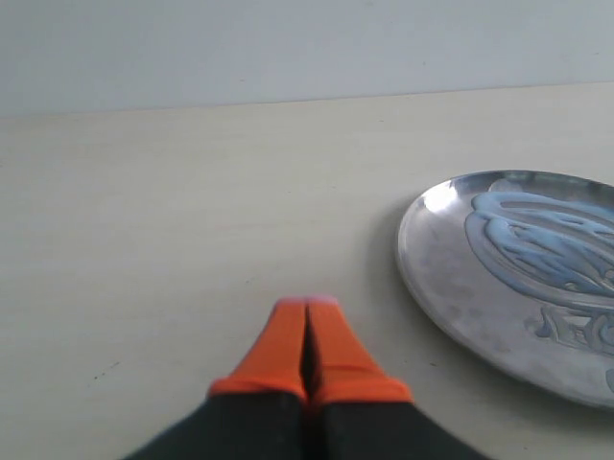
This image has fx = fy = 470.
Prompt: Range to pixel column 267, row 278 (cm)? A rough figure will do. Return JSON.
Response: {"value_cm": 37}

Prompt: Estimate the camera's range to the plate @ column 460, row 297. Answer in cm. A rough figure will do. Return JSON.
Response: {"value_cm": 34}

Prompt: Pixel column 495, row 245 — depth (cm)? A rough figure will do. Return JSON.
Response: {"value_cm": 38}

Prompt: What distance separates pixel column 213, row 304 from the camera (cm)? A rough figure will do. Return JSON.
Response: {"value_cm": 34}

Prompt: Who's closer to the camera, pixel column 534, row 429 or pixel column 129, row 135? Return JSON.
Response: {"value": "pixel column 534, row 429"}

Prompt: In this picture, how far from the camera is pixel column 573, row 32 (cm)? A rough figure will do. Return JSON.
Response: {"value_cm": 62}

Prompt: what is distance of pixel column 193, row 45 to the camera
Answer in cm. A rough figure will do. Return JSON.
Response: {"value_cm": 58}

